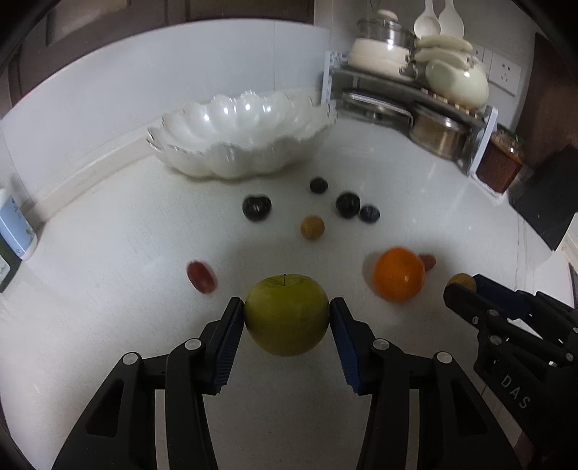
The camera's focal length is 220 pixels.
(1) At what distance from the camera does the surface at x=98, y=294 appear?
Solution: The camera is 16.2 cm from the surface at x=98, y=294.
(2) Where along the depth axis is the surface at x=180, y=273, counting from the camera?
Solution: Depth: 18.5 cm.
(3) Say whether the surface at x=302, y=223 is located less than 40 cm from the camera that shot this. (Y/N)
Solution: Y
(4) The surface at x=331, y=174 nearer to the lens than the surface at x=304, y=406? (Y/N)
Solution: N
(5) Depth estimate for the surface at x=281, y=307, please.
Solution: About 10.3 cm from the camera.
(6) Tell me if the surface at x=313, y=290 is nearer to the camera than 20 cm. (Y/N)
Solution: Y
(7) In the actual world, the surface at x=180, y=273 is how far from the surface at x=98, y=294?
Solution: Looks like 10.1 cm.
